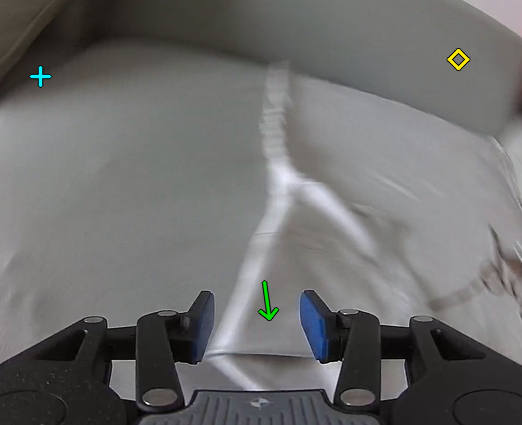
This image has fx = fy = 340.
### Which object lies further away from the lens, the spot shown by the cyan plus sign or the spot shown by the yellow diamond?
the spot shown by the yellow diamond

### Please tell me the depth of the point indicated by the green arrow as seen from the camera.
8.0 inches

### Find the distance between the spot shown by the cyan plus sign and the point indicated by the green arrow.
19.9 inches

